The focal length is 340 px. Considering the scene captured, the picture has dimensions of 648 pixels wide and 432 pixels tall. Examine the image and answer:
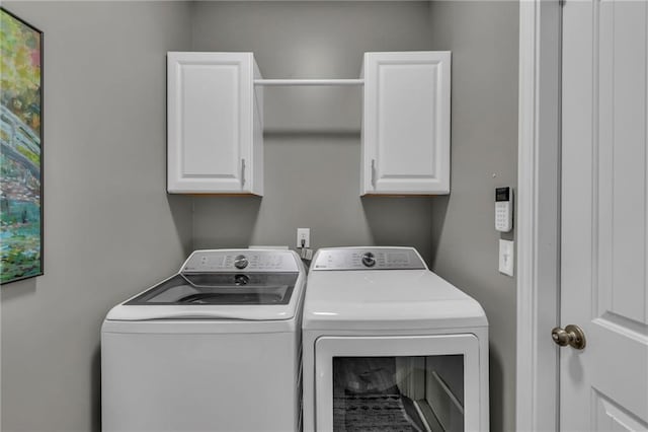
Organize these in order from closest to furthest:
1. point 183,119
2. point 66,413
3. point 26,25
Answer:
point 26,25 < point 66,413 < point 183,119

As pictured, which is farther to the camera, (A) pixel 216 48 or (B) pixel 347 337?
(A) pixel 216 48

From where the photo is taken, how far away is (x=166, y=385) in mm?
1139

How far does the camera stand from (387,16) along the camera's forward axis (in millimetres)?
2180

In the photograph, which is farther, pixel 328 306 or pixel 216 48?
pixel 216 48

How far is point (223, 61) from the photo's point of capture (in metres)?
1.79

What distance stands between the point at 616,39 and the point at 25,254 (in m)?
1.66

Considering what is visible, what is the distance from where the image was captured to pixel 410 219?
7.16ft

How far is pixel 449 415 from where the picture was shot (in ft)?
4.06

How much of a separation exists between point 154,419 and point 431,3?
102 inches

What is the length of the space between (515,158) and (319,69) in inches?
56.2

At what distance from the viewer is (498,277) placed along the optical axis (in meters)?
1.27

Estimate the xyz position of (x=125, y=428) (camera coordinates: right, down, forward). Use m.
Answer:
(-0.67, 0.72, 1.15)

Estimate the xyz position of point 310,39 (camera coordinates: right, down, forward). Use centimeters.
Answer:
(-9, -113, 217)

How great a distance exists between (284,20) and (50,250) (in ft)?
6.08

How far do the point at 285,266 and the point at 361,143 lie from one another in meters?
0.85

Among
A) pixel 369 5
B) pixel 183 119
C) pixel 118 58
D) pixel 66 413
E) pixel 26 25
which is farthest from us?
pixel 369 5

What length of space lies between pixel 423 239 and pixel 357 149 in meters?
0.72

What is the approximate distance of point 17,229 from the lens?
3.05 feet

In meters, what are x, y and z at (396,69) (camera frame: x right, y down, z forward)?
(0.38, -0.77, 1.78)

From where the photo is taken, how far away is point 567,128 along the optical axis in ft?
3.31

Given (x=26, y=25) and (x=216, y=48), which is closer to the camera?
(x=26, y=25)

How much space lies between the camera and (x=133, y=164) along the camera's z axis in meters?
1.51
